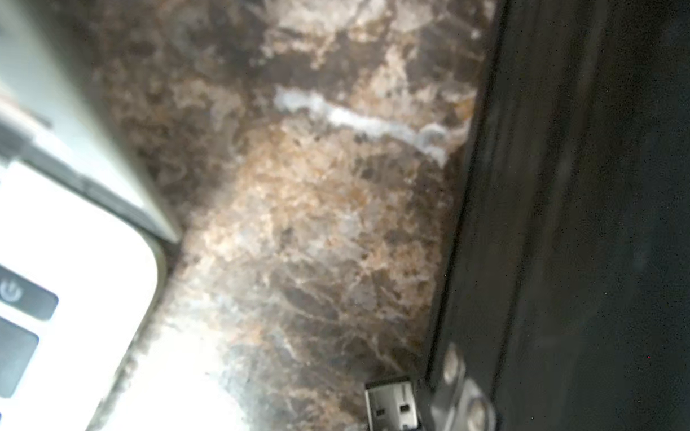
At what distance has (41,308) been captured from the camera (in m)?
0.083

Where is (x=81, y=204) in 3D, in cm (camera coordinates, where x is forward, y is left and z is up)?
(8.2, 5.3, 0.2)

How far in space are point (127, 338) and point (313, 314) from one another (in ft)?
0.132

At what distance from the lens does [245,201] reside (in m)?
0.090

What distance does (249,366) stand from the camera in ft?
0.305

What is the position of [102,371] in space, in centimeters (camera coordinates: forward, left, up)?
(8.4, 5.2, -3.2)

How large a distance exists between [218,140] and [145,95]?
0.056 feet

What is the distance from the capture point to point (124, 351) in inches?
3.30

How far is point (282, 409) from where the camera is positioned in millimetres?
94

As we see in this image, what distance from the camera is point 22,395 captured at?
0.084 metres

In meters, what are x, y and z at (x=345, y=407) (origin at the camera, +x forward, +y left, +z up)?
(0.095, 0.000, -0.046)

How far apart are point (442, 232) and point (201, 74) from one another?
0.064 meters

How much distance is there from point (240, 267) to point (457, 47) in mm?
70

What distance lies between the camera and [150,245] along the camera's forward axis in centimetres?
8.3

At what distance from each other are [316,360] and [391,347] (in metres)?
0.019

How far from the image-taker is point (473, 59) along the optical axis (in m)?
0.090

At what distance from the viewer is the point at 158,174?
90 mm
